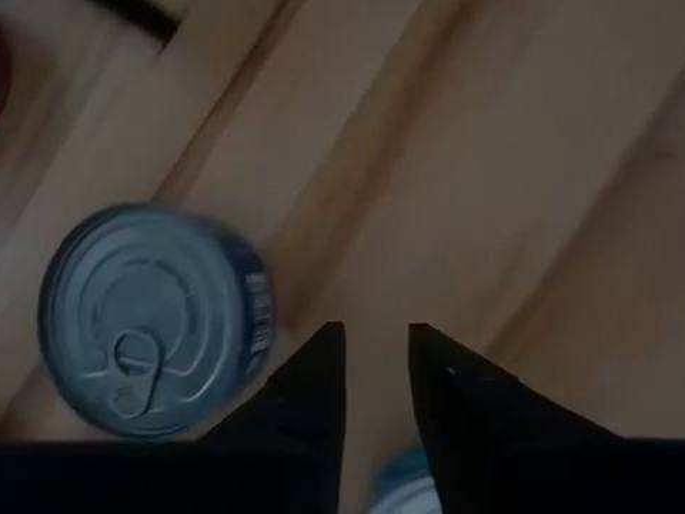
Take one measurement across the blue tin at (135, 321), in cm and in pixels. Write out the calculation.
True size ≈ 8.9 cm
Edges: (39, 321), (271, 321)
Size in the image = 271 − 39 = 232 px
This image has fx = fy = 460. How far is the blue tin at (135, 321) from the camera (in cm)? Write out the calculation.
Depth = focal length × true size ÷ size in the image = 460 × 8.9 ÷ 232 = 17.6 cm
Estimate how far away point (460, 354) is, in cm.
8.5
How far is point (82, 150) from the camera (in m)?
0.21
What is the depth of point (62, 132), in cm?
21.7
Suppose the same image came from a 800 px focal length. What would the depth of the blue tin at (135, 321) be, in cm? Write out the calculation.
Depth = focal length × true size ÷ size in the image = 800 × 8.9 ÷ 232 = 30.7 cm
